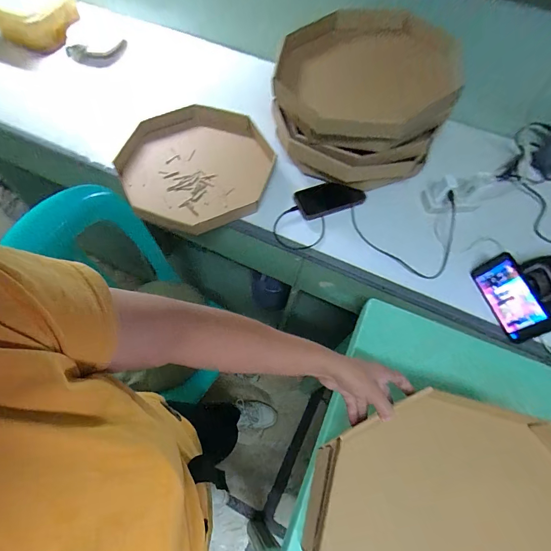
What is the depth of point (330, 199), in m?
0.750
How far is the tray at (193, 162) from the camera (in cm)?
79.2
